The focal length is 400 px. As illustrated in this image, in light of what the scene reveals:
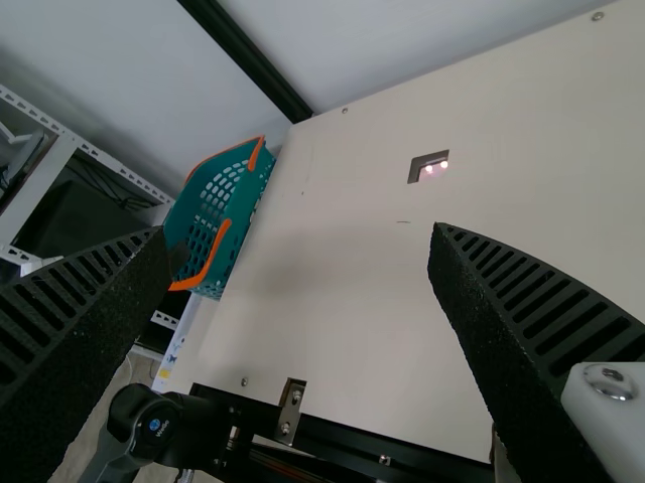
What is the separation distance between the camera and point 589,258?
398 millimetres

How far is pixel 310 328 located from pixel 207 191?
1.968 ft

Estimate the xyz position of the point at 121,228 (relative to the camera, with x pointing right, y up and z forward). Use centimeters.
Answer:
(-66.7, 4.0, 129.9)

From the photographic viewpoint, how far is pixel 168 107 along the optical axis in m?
1.096

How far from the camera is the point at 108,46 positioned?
0.952 meters

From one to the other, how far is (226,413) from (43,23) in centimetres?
100.7

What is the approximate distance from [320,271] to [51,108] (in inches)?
46.42

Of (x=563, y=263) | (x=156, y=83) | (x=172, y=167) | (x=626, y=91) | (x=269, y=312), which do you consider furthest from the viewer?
(x=172, y=167)

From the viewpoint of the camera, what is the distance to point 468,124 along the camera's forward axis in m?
0.593

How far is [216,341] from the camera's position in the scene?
0.709 meters

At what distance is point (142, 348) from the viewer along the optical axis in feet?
5.401

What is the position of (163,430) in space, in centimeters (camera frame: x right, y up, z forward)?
(-20.1, -23.9, 49.5)

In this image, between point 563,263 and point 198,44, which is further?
point 198,44

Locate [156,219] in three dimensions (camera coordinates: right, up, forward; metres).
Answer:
(-0.584, 0.074, 1.382)

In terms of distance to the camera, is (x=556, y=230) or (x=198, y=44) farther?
(x=198, y=44)

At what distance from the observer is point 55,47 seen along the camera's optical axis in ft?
3.296

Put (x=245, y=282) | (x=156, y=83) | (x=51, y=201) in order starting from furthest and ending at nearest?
(x=51, y=201)
(x=156, y=83)
(x=245, y=282)

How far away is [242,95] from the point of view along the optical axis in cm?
97.3

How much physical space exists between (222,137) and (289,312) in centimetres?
71.0

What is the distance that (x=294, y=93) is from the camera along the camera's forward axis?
893mm

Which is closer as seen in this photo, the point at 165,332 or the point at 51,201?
the point at 51,201

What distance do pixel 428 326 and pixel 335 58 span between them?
58.7cm

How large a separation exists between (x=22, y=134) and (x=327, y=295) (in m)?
1.150
